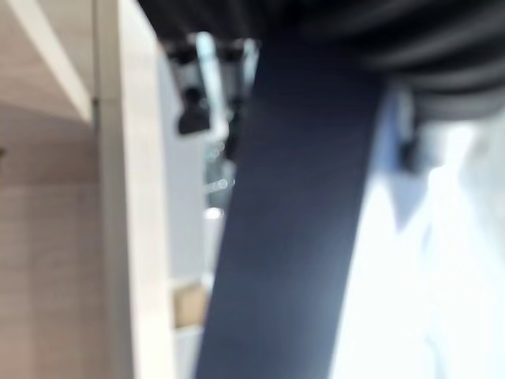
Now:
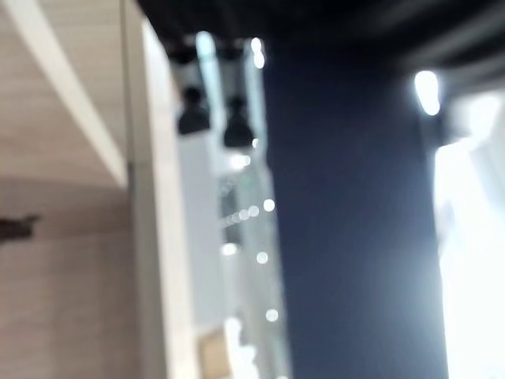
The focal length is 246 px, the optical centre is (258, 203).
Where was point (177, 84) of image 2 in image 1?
on the gripper
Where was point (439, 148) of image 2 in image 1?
moved
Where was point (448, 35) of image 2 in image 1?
on the gripper
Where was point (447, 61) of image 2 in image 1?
on the gripper
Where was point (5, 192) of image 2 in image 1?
out of view
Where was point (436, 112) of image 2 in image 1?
moved
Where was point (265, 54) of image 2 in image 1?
moved
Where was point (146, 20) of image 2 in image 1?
on the gripper
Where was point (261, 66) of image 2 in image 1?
moved
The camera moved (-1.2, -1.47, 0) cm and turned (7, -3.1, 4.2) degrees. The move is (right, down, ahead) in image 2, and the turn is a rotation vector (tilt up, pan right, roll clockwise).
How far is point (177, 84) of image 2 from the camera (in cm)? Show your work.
In image 1: it moves with the camera, so can't triangulate
Depth ~ 9.2 cm
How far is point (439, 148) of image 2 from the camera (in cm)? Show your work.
In image 1: it moved, so can't triangulate
Depth ~ 9.1 cm
